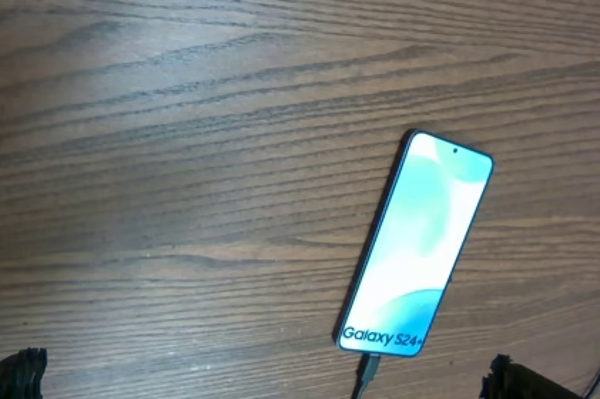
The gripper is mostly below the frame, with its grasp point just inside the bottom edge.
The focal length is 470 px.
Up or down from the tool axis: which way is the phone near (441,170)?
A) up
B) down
B
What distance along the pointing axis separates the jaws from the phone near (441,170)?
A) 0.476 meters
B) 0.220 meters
B
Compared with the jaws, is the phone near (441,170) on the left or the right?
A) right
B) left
A
